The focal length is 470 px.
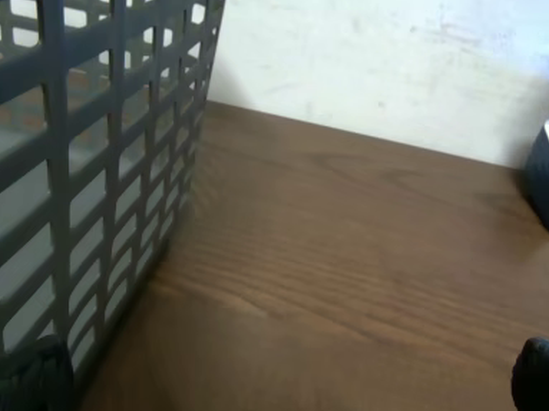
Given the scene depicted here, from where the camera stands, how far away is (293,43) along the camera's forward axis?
57.5 centimetres

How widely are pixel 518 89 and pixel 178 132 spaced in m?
0.46

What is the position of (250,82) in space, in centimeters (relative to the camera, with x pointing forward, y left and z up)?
(61.4, 3.2, 16.3)

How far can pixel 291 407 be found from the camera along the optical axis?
272mm

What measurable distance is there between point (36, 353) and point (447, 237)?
41.1 centimetres

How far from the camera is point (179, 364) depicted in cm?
28.6

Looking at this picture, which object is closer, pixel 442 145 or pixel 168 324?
pixel 168 324

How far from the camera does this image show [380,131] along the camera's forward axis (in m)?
0.61

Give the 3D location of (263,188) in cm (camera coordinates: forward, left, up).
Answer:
(46.7, 1.1, 1.7)

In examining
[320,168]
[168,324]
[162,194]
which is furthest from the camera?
[320,168]

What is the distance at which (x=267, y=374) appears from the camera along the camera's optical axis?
0.29 meters

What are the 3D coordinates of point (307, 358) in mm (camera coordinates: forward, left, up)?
(303, -21, -100)

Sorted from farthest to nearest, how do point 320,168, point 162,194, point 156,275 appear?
point 320,168 → point 156,275 → point 162,194

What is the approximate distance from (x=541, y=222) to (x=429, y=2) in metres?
0.28

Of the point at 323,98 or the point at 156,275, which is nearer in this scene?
the point at 156,275

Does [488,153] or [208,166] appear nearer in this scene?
[208,166]

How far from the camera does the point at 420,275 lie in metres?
0.39

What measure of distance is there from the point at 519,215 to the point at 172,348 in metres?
0.39

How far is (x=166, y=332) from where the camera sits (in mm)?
303

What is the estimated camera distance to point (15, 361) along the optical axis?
0.268 ft

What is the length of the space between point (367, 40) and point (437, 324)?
35.5 cm

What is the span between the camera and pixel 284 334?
317 mm

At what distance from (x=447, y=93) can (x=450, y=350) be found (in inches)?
13.79
